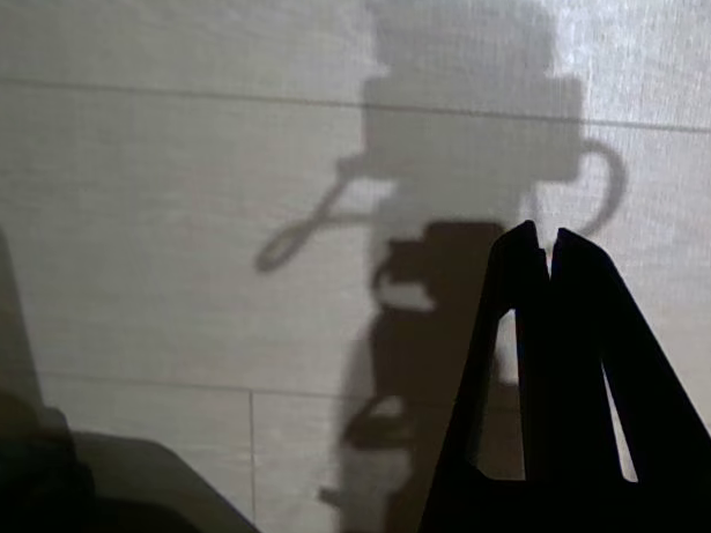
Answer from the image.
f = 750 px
[request] please estimate depth for the point at <234, 500>
1: 42.2 inches 2: 21.8 inches 3: 158.0 inches 4: 81.7 inches
[reply] 2
[request] What's the distance to the point at <681, 17> from the camera position?
1: 7.7 inches 2: 15.9 inches
[reply] 2
[request] the depth at the point at <500, 432>?
1: 36.1 inches 2: 68.1 inches 3: 19.2 inches
[reply] 3
[request] I need to know which is nearer the camera, the point at <410, 130> or the point at <281, 527>.
1: the point at <281, 527> 2: the point at <410, 130>
[reply] 2
[request] Need depth of the point at <475, 134> from the camera.
1: 42.3 inches 2: 27.3 inches 3: 65.5 inches 4: 17.7 inches
[reply] 4
[request] For this image, determine the depth of the point at <223, 125>.
1: 51.0 inches 2: 31.0 inches 3: 18.9 inches
[reply] 3
[request] Estimate how far the point at <681, 17> lies from the point at <281, 527> in the physical scene.
1: 17.2 inches 2: 37.4 inches 3: 7.9 inches
[reply] 1
